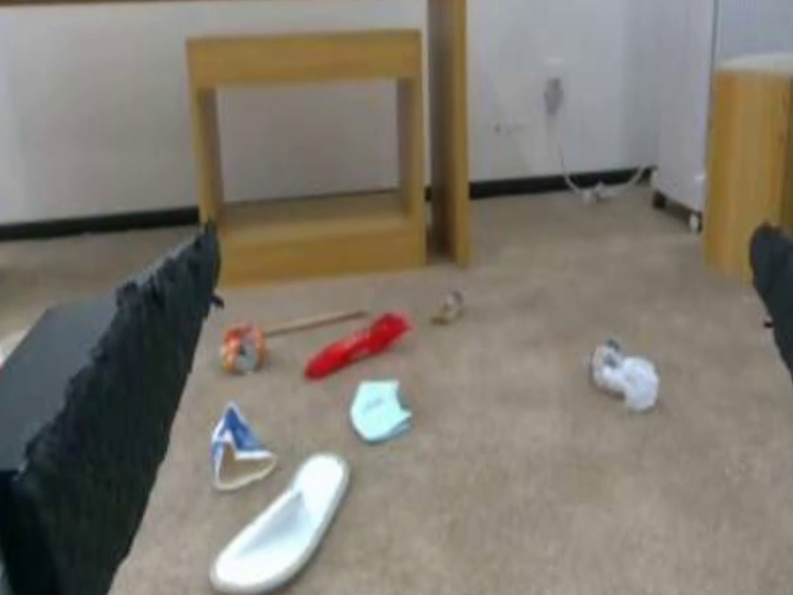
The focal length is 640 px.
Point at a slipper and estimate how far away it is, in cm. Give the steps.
Position in the image: (274, 547)
Endpoints: (230, 594), (347, 468)
Span in pixels = sqrt((347 - 230)^2 + (594 - 468)^2) = 172 px
Actual span ≈ 22.7 cm
Depth = focal length * actual span / span in pixels = 640 * 22.7 / 172 = 84.5 cm
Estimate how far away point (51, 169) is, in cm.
208.7
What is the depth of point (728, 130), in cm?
164.5
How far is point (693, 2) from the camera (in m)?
1.917
